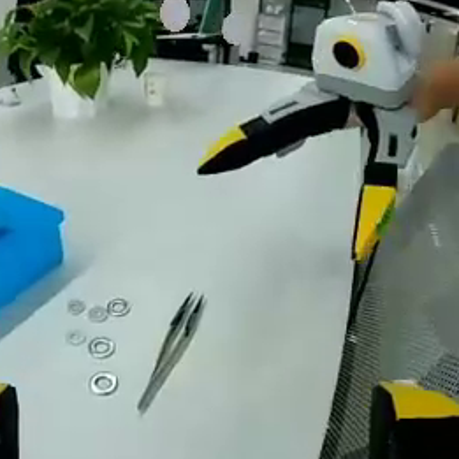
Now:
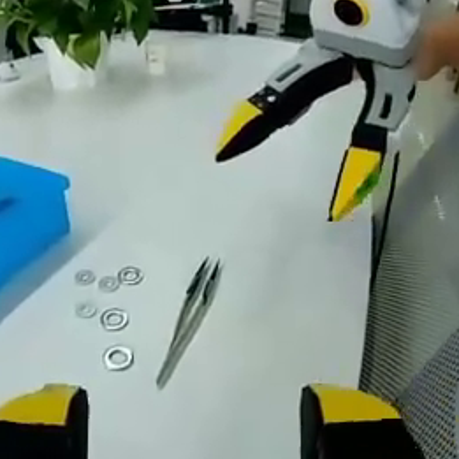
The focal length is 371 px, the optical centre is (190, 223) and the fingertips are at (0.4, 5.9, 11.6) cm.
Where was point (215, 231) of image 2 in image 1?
[201, 264]
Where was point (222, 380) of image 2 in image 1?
[201, 408]
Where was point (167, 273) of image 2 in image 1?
[153, 306]
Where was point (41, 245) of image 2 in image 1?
[35, 273]
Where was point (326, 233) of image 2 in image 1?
[310, 269]
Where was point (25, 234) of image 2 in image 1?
[21, 262]
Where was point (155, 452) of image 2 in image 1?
out of view
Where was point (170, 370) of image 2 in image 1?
[151, 396]
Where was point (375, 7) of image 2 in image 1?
[372, 52]
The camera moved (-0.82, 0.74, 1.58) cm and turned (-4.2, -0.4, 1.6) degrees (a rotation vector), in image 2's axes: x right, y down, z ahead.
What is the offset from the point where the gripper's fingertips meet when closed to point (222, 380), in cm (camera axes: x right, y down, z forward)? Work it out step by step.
Match in image 1: (201, 408)
Lens distortion: too large to triangulate
Depth ≈ 21.3 cm
Right of the camera ≈ 1.9 cm
Down from the camera ≈ 9.6 cm
Offset = (right, down, depth) - fingertips = (1.9, 9.6, 21.3) - (0.4, 5.9, 11.6) = (1.5, 3.7, 9.7) cm
Would closing now pinch that exact spot? no
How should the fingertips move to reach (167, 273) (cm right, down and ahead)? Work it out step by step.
Match in image 1: (153, 306)
Lens distortion: small
Without the rotation = (153, 306) rotated by (4.2, 0.4, -1.6) degrees = (158, 279)
Parallax in x = 158 - 167 = -9 px, too small to triangulate
Depth ≈ 29.2 cm
Right of the camera = (x - centre x) * depth / focal length = (167 - 190) * 29.2 / 371 = -1.8 cm
Down from the camera = (y - centre y) * depth / focal length = (273 - 223) * 29.2 / 371 = 3.9 cm
Offset = (right, down, depth) - fingertips = (-1.8, 3.9, 29.2) - (0.4, 5.9, 11.6) = (-2.2, -2.0, 17.6) cm
Would closing now pinch that exact spot? no
